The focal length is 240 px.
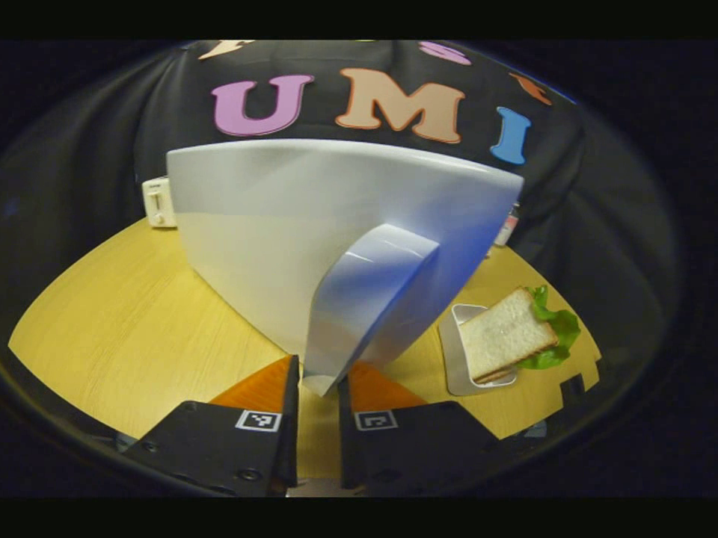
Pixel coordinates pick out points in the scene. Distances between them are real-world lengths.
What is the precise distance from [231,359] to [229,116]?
28.24 inches

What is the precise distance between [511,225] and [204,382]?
823 millimetres

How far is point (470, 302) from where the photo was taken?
0.376 metres

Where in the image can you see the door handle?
(372,291)

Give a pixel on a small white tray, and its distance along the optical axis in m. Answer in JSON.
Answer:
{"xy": [461, 373], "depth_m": 0.213}

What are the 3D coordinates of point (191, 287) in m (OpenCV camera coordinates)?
(-0.256, 0.032, 0.301)

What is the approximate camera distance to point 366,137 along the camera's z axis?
23.32 inches

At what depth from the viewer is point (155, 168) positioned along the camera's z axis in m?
0.518

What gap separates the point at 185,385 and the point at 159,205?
0.504 metres

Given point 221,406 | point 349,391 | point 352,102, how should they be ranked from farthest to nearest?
point 352,102 > point 349,391 > point 221,406

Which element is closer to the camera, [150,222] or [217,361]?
[217,361]

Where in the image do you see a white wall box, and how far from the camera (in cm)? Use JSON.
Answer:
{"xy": [158, 202], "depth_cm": 40.5}

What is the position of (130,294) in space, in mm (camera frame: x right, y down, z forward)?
(-359, 45, 248)

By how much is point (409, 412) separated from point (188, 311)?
308 mm

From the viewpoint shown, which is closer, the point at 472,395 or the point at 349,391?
the point at 349,391

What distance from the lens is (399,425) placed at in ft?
0.216

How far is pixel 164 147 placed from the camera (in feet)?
1.595

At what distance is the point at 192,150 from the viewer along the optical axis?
14.3 cm

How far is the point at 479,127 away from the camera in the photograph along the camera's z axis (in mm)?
529

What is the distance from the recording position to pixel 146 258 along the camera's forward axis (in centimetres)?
33.9
